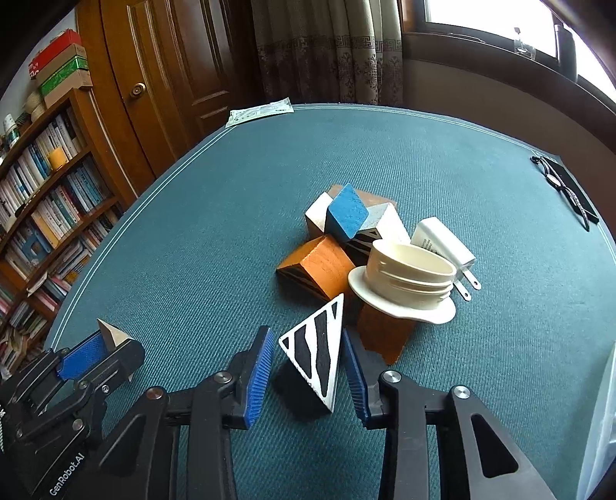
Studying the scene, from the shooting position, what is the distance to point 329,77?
2.210ft

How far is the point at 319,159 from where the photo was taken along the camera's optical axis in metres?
0.264

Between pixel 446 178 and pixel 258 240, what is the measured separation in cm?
21.2

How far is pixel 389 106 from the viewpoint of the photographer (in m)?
0.677

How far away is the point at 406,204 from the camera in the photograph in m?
0.199

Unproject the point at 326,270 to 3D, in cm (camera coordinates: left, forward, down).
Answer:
(-1.0, 14.3, 0.0)

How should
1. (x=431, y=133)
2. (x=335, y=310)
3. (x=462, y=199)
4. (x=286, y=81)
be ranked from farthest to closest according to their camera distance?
(x=286, y=81), (x=431, y=133), (x=462, y=199), (x=335, y=310)

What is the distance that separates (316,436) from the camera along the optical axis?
103 mm

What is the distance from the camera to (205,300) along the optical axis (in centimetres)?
16.4

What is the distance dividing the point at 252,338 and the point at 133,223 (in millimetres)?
250

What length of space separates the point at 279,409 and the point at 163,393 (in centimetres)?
7.0

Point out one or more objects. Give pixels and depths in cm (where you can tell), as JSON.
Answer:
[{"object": "bookshelf", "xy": [46, 200]}, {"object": "cream ribbed lid", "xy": [408, 277], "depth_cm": 10.3}, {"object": "white plug charger", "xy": [443, 239], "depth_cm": 13.3}, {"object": "orange block", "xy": [320, 265], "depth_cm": 14.1}, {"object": "clear tub", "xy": [601, 423]}, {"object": "blue block", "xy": [349, 215], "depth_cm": 14.5}]

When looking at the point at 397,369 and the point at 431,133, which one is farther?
the point at 431,133

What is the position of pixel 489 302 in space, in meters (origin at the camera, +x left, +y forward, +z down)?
(-0.128, 0.132, 0.022)

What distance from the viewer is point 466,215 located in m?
0.183

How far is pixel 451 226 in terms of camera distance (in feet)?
0.580

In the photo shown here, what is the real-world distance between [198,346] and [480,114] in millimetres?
854

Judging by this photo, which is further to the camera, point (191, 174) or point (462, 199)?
point (191, 174)
